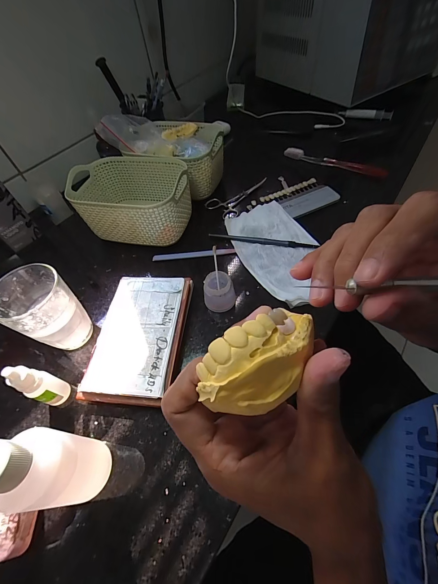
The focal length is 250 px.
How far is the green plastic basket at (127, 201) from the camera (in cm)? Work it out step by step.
Edges: (64, 196), (191, 196)
Actual span across the view ≈ 19.9 cm
Span in the image = 191 − 64 = 127 px
Distance = focal length × actual span ÷ span in the image = 250 × 19.9 ÷ 127 = 39.2 cm
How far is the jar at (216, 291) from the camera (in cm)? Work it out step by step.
Edges: (219, 270), (219, 313)
Actual span across the view ≈ 5.2 cm
Span in the image = 313 − 270 = 43 px
Distance = focal length × actual span ÷ span in the image = 250 × 5.2 ÷ 43 = 30.2 cm
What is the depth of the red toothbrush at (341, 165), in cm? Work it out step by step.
Edges: (284, 151), (387, 175)
Actual span across the view ≈ 19.9 cm
Span in the image = √((387 − 284)² + (175 − 151)²) = 106 px
Distance = focal length × actual span ÷ span in the image = 250 × 19.9 ÷ 106 = 46.9 cm
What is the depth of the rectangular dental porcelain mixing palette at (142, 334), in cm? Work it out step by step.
Edges: (150, 278), (122, 404)
Actual span across the view ≈ 15.1 cm
Span in the image = √((150 − 122)² + (404 − 278)²) = 129 px
Distance = focal length × actual span ÷ span in the image = 250 × 15.1 ÷ 129 = 29.3 cm
